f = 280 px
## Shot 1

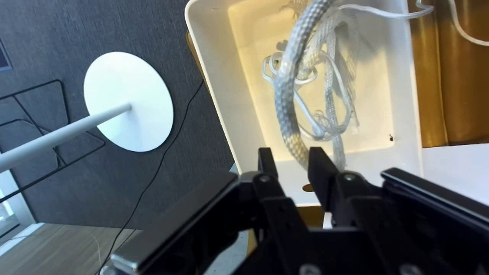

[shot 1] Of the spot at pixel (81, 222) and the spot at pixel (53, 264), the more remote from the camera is the spot at pixel (81, 222).
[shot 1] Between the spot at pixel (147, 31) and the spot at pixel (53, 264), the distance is 1.64 metres.
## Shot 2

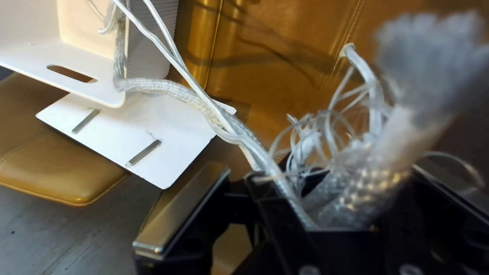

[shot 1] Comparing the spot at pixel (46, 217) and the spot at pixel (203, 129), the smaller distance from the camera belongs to the spot at pixel (203, 129).
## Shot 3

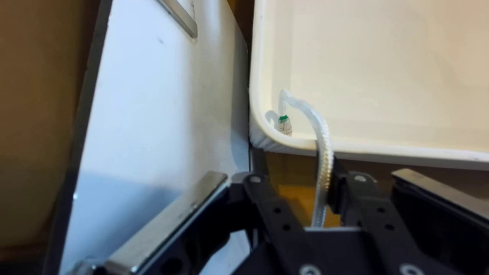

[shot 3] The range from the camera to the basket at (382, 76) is 0.33 metres.
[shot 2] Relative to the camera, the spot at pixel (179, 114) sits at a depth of 0.50 metres.
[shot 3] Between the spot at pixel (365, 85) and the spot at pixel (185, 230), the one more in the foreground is the spot at pixel (185, 230).
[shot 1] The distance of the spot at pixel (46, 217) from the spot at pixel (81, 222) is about 0.35 metres.
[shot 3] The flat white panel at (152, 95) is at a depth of 0.13 metres.
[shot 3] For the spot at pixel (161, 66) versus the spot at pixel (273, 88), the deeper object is the spot at pixel (273, 88).
